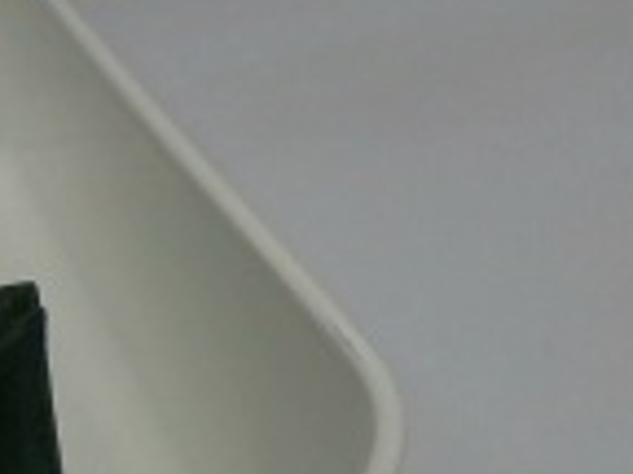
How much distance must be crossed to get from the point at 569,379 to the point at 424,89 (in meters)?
0.153

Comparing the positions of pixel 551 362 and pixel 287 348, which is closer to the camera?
pixel 287 348

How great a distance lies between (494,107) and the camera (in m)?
0.345

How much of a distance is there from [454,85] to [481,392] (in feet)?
0.521

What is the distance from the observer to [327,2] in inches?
16.62

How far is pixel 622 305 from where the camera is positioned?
0.841 feet

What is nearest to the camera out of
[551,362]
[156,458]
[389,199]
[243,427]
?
[243,427]

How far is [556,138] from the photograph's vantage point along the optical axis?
327 millimetres

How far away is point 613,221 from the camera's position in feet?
0.942

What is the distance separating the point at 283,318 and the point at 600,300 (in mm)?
156

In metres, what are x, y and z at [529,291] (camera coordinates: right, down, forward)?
(0.060, 0.015, 0.263)

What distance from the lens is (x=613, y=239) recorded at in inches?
11.05

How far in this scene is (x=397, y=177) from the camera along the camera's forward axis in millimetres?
311

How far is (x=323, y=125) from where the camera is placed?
13.39 inches

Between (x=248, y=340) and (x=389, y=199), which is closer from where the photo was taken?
(x=248, y=340)

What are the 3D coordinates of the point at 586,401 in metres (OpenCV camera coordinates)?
(0.067, 0.041, 0.229)

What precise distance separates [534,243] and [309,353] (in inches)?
6.85

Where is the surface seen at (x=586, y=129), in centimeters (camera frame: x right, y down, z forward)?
(9.6, -3.8, 33.2)

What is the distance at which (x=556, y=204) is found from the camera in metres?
0.296

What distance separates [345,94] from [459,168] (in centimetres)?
6.3

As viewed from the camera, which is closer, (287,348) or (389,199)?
(287,348)

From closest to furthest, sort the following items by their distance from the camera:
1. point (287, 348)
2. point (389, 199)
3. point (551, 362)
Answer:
point (287, 348) < point (551, 362) < point (389, 199)

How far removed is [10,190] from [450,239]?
0.445 feet
